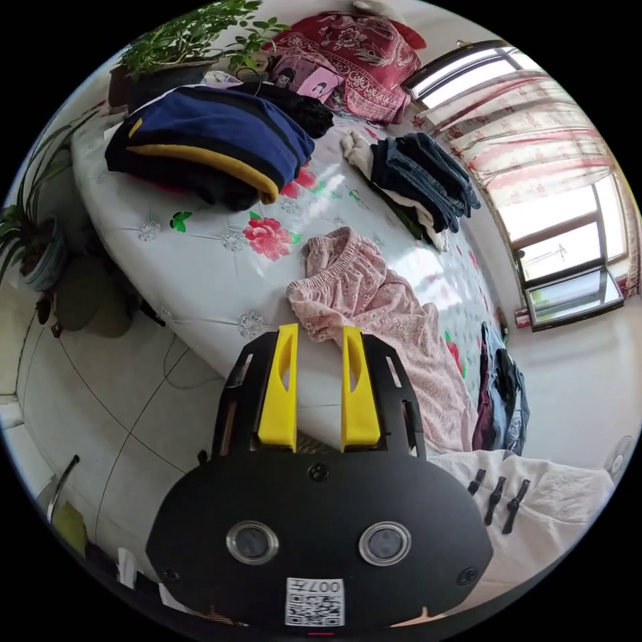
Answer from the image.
[INFO] distance camera to the spot at (x=222, y=461): 4.7 centimetres
[INFO] the spot at (x=384, y=186) distance from viewpoint: 44.5 centimetres
[INFO] the spot at (x=393, y=427) z-depth: 6.4 centimetres
[INFO] Distance (the spot at (x=405, y=461), the spot at (x=393, y=427)): 1.6 centimetres
[INFO] greater camera distance (the spot at (x=405, y=461), the spot at (x=189, y=439)): The spot at (x=189, y=439)
